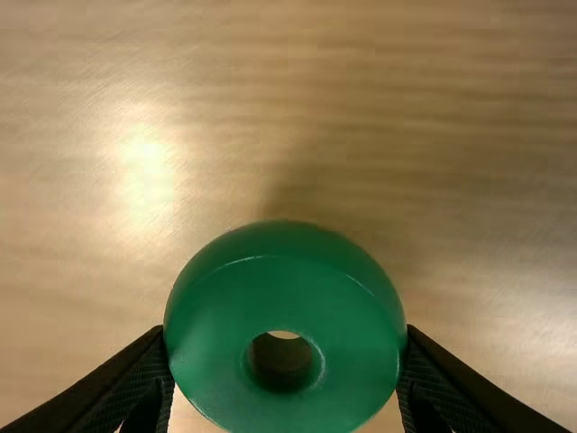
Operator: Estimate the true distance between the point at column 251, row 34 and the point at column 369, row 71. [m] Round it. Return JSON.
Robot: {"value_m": 0.03}
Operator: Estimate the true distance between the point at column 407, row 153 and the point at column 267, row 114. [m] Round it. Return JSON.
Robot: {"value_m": 0.04}
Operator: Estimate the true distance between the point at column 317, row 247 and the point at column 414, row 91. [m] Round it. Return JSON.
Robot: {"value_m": 0.05}
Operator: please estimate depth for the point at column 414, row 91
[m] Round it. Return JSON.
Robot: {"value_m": 0.10}
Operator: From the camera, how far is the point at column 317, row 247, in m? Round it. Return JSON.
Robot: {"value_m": 0.08}
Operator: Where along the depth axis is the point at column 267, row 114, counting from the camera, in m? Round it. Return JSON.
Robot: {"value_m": 0.10}
